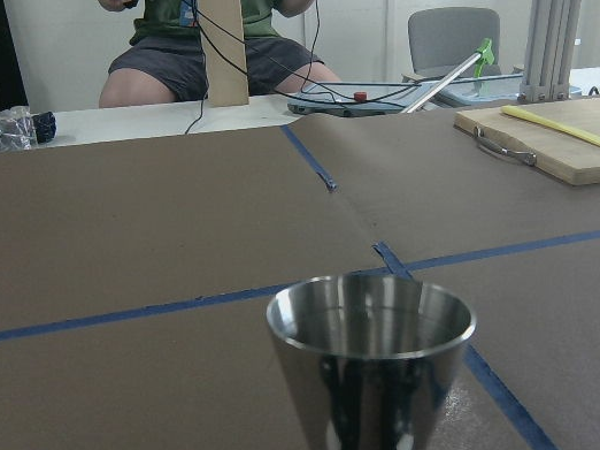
In the real scene, the spot at (477,425) and the spot at (541,363) are separated by 6.0 cm, point to point.
In the real scene, the spot at (377,27) and the spot at (323,264) are separated by 250.1 cm, point to point.
In the real scene, the spot at (284,305) and the spot at (520,271) are separated by 23.7 cm, point to point.
The estimated depth of the spot at (284,305) from the camera is 17.8 cm.
The depth of the spot at (377,27) minus the depth of the spot at (47,313) comes out to 229.2 cm.
The depth of the spot at (520,271) is 35.8 cm.
The range from the camera to the spot at (323,264) is 38.0 cm.
